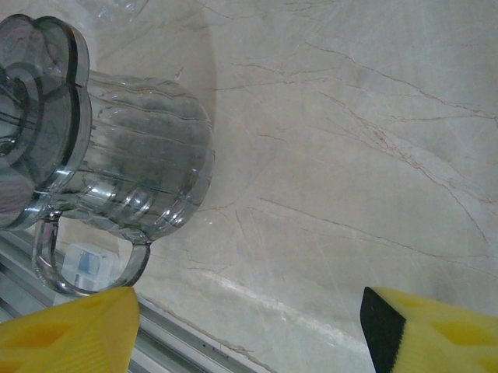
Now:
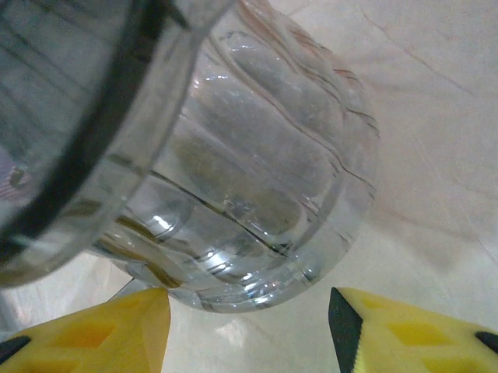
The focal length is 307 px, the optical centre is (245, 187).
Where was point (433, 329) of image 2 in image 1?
on the gripper
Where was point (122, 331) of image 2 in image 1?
on the gripper
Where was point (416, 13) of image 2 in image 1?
out of view
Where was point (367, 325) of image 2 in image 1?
on the gripper
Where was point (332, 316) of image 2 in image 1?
on the gripper
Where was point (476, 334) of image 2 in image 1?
on the gripper
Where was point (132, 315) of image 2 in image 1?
on the gripper
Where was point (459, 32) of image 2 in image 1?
out of view
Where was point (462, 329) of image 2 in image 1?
on the gripper
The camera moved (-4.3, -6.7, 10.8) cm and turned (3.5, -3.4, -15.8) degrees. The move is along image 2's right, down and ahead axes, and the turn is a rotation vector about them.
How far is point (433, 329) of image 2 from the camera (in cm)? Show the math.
In image 1: it moves with the camera, so can't triangulate
Estimated depth ≈ 6.7 cm
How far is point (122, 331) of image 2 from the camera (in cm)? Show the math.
In image 1: it moves with the camera, so can't triangulate
Estimated depth ≈ 6.5 cm
